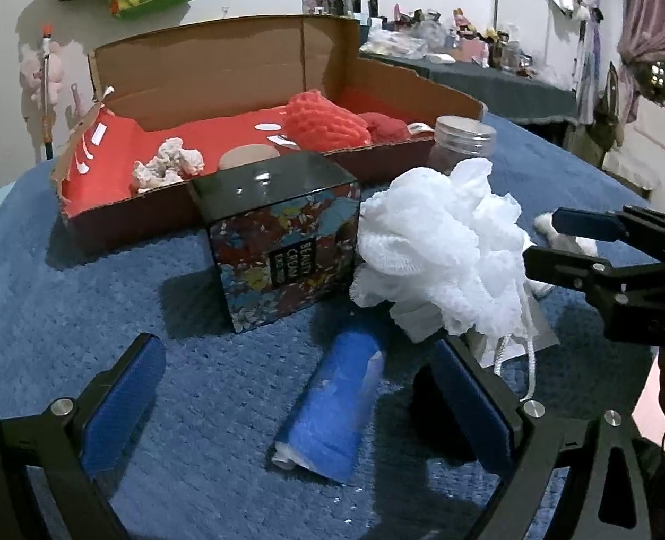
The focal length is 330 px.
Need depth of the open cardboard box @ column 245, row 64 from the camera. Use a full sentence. Looking through the camera, the open cardboard box @ column 245, row 64 is about 358 mm away.
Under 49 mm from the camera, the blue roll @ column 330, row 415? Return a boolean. false
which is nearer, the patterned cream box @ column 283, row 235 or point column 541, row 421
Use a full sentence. In this photo, of the patterned cream box @ column 283, row 235 and point column 541, row 421, the one closer to the camera is point column 541, row 421.
